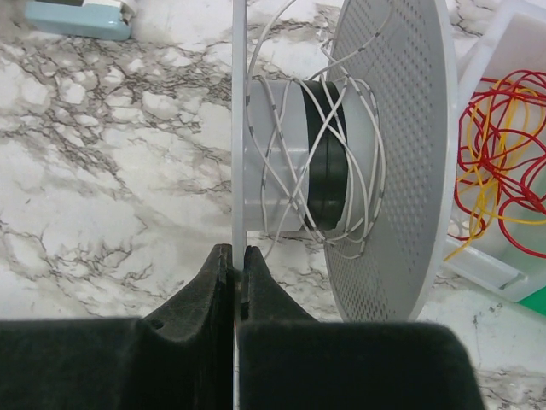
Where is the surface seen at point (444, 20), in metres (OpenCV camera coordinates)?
(0.051, -0.055, 0.112)

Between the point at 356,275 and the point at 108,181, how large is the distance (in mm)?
270

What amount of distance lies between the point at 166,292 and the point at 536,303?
0.987ft

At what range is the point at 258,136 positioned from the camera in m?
0.157

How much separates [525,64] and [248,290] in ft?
1.023

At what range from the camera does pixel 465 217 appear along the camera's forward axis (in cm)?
31.6

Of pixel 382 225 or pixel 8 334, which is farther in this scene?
pixel 382 225

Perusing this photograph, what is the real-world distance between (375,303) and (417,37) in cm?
10.1

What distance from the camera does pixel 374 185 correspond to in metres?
0.156

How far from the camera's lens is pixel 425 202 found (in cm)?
12.0

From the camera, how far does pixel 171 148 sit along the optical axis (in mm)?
348

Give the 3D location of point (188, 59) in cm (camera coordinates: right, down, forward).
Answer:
(-8.2, -14.0, 35.3)

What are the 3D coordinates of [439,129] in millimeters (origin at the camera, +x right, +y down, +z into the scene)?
(49, -22, 112)

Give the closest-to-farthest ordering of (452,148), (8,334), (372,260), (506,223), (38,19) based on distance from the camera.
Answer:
(8,334)
(452,148)
(372,260)
(506,223)
(38,19)

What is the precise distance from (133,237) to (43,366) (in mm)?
335

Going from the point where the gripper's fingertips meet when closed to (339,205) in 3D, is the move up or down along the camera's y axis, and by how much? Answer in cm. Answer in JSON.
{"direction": "up", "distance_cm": 2.0}

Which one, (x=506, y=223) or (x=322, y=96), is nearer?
(x=322, y=96)

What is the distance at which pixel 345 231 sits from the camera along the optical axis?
17.7 cm

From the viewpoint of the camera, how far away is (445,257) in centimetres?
29.0

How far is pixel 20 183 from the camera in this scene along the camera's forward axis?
0.357m

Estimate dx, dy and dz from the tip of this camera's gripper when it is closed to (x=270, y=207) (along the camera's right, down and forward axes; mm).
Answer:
(12, -19, 17)

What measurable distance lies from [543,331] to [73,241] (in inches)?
16.79

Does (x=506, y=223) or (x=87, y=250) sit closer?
(x=506, y=223)

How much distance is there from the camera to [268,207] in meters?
0.165

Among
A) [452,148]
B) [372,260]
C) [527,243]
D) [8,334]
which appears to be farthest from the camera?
[527,243]

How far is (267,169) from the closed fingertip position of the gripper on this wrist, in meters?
0.038

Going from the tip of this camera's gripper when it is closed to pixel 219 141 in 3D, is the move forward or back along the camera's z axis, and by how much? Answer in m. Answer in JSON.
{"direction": "forward", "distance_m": 0.196}
